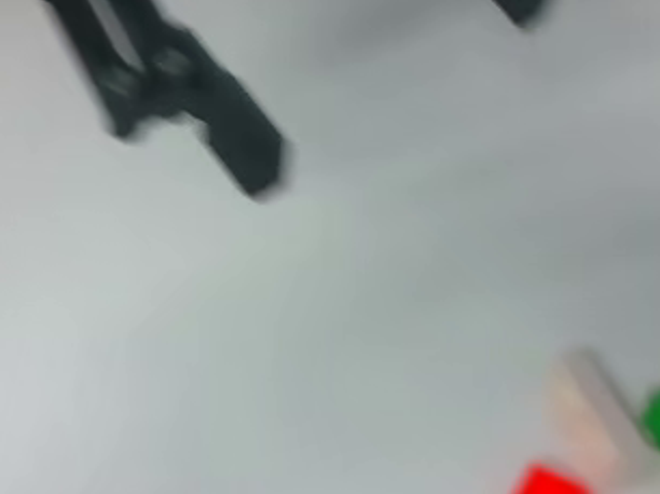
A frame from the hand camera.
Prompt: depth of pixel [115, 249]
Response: Roughly 41.3 centimeters

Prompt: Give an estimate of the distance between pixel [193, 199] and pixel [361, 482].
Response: Roughly 11.9 centimeters

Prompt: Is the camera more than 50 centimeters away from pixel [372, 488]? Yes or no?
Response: No

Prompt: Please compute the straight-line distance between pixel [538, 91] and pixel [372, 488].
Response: Roughly 13.5 centimeters

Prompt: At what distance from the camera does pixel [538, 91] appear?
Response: Roughly 40.0 centimeters

